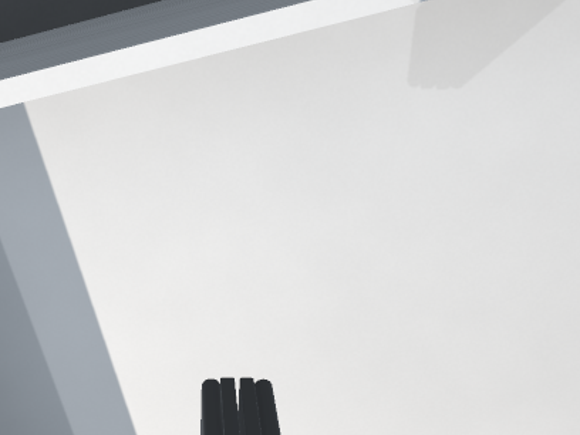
depth at the bin at (309, 231) ... 20.0 centimeters.
farther object (pixel (250, 222) | pixel (314, 9)) ... Pixel (250, 222).
depth reading for pixel (24, 337) ... 20.4 centimeters.
pixel (489, 343) camera depth ... 21.8 centimeters.
